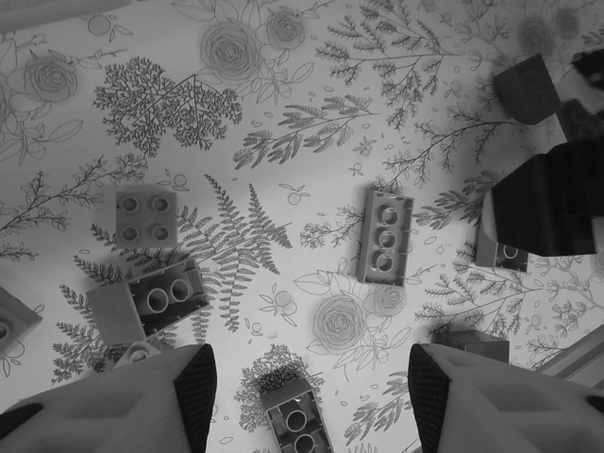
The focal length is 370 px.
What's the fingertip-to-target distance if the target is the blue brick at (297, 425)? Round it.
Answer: Around 15 centimetres.
